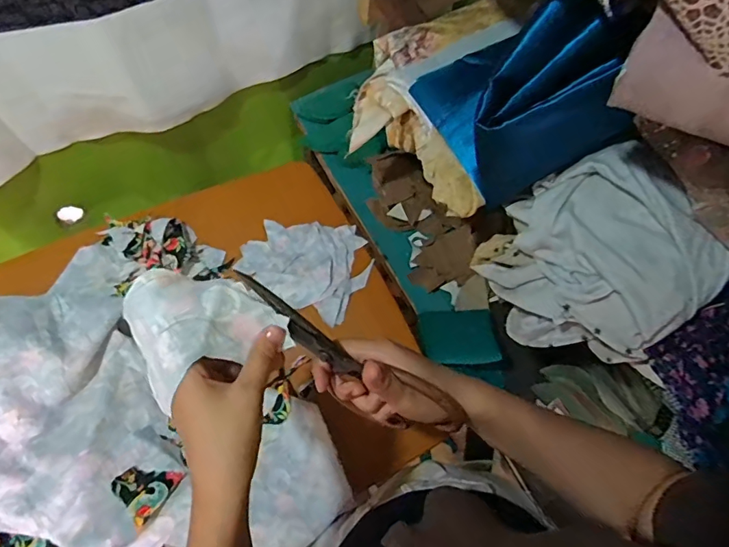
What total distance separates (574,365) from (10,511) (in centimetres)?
70.9

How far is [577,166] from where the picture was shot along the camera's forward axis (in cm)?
48.1

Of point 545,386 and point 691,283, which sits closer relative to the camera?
point 691,283

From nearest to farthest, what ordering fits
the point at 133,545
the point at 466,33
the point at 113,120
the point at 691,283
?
1. the point at 691,283
2. the point at 133,545
3. the point at 466,33
4. the point at 113,120

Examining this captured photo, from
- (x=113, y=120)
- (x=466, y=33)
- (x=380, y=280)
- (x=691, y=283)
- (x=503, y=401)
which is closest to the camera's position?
(x=503, y=401)

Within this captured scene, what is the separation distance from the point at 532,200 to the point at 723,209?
15.6 centimetres

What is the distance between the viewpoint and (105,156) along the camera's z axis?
0.880m

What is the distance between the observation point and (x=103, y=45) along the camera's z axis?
679 millimetres

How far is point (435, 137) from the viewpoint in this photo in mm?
548

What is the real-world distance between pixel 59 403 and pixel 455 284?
58.1cm

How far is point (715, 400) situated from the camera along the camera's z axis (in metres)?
0.433

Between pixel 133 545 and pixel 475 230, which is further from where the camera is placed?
pixel 475 230

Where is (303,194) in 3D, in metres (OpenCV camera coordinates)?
(-0.097, -0.124, 0.720)

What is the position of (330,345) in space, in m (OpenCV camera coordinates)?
(-0.026, 0.053, 0.342)

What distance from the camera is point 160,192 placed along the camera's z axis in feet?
3.352

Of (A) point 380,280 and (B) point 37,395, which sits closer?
(B) point 37,395

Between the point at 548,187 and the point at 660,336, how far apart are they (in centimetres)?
17.6

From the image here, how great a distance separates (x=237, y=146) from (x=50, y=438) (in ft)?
2.375

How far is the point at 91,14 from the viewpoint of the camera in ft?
2.011

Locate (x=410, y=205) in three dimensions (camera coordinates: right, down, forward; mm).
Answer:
(77, -117, 804)

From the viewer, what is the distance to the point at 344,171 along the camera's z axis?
829 millimetres

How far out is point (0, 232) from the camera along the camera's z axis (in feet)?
2.888

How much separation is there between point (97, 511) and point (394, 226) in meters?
0.576
